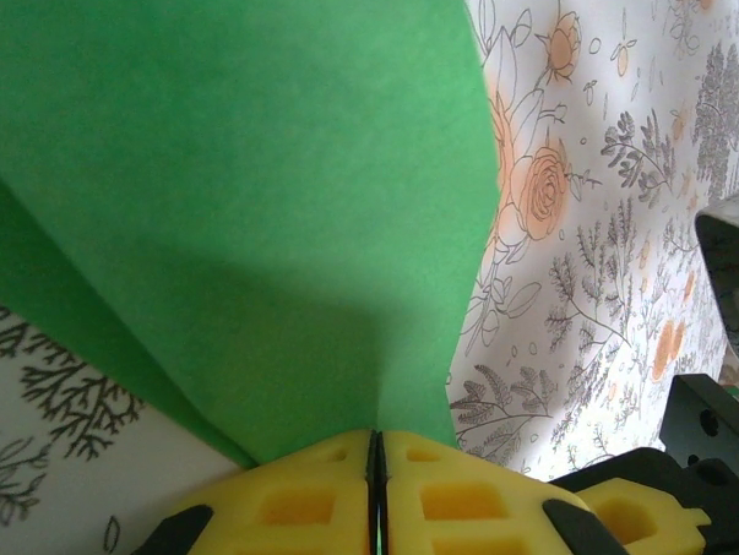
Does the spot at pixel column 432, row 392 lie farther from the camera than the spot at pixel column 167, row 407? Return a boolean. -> True
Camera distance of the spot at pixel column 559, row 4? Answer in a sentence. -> The camera's distance to the spot at pixel column 559, row 4 comes out to 12.2 cm.
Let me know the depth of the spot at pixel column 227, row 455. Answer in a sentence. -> Relative to the camera, the spot at pixel column 227, row 455 sits at a depth of 7.3 cm.
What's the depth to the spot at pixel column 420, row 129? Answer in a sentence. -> The image puts the spot at pixel column 420, row 129 at a depth of 8.9 cm.
